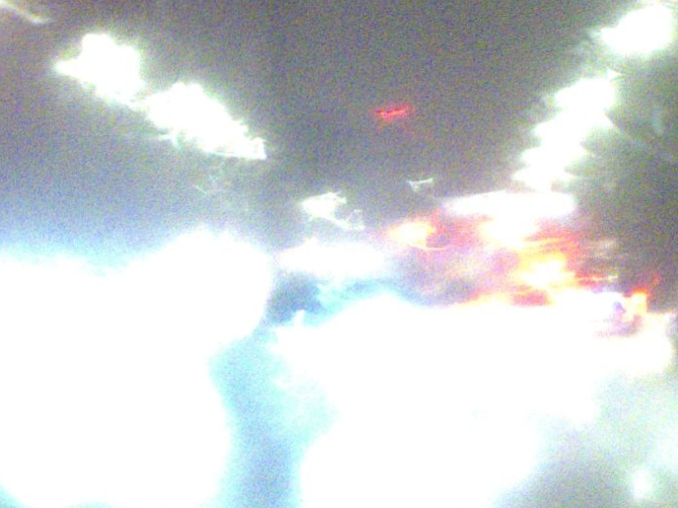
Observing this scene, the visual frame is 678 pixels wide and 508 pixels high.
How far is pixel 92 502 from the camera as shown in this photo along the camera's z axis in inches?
763

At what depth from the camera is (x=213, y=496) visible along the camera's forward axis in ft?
75.9

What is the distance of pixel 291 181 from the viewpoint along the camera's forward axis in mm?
48996

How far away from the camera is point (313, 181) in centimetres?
4897

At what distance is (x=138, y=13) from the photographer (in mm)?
49340

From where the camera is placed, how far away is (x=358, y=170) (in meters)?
48.9

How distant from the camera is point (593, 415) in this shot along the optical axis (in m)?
45.6

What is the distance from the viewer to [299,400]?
34351 millimetres

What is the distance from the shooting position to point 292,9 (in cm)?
4912
